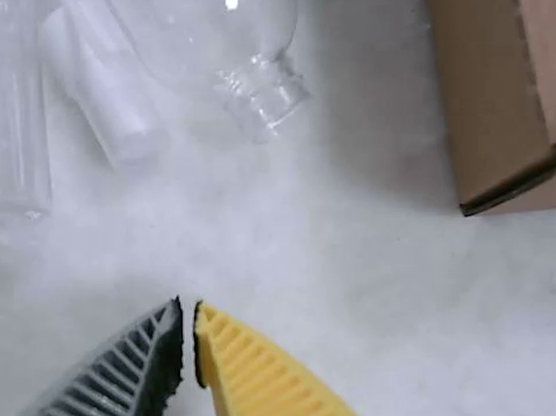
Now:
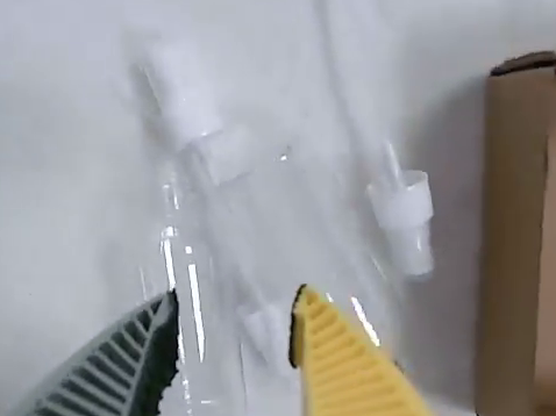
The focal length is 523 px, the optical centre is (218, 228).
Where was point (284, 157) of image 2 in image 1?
out of view
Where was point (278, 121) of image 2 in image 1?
out of view
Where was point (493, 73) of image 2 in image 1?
out of view
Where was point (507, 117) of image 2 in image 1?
out of view
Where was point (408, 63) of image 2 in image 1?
out of view
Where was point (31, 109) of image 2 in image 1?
out of view
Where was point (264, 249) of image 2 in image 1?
out of view
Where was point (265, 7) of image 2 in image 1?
out of view
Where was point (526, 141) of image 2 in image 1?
out of view
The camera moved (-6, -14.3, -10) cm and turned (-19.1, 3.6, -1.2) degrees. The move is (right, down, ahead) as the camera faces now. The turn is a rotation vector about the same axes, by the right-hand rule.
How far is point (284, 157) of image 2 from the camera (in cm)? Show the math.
Same point in image 1: out of view, so can't triangulate
Depth ~ 23.4 cm
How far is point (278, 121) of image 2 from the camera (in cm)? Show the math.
Same point in image 1: out of view, so can't triangulate
Depth ~ 23.2 cm
